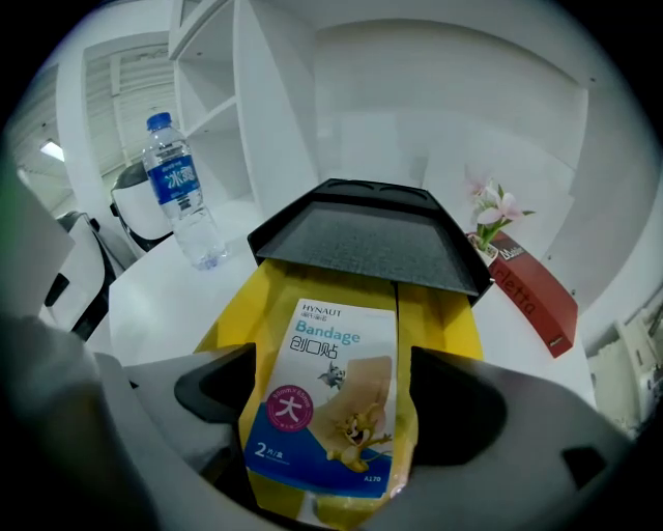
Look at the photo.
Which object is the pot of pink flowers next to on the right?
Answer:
The pot of pink flowers is next to a red box.
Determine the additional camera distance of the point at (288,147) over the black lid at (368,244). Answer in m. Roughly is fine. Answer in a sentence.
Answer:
My estimate is 0.13 m.
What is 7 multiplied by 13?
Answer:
91
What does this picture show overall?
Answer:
A gripper's camera looks at a bandage packet in a yellow container with a black lid, on a white table with a plastic bottle, a flower pot and a red box.
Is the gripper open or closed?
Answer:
It is open.
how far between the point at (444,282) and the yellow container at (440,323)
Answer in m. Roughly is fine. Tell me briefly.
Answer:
Looks like 0.05 m.
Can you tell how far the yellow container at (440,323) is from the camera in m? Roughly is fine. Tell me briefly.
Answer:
Around 0.14 m.
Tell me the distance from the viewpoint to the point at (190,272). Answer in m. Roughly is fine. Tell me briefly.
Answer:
0.21 m or so.
